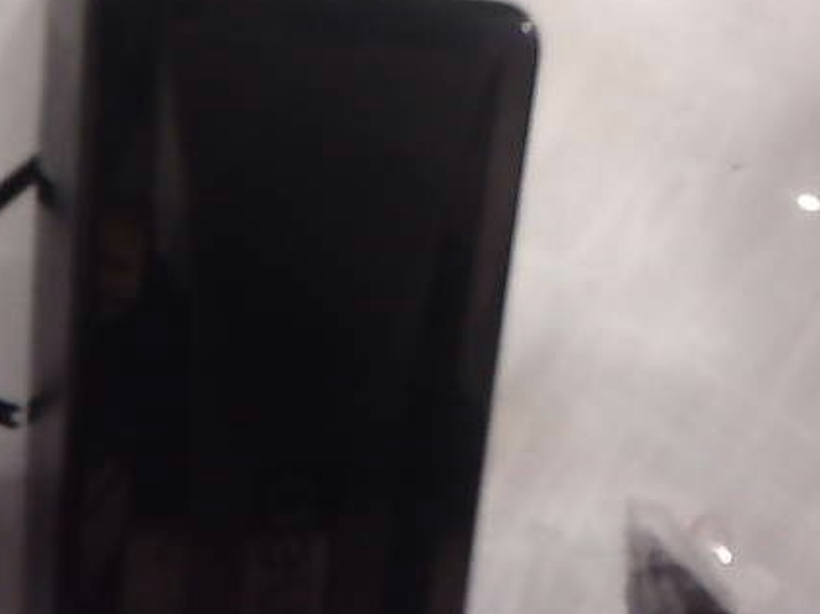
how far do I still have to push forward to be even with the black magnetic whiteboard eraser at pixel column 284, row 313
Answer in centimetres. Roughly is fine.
2 cm.

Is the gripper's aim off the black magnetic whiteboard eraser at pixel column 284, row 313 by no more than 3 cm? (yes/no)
Yes.

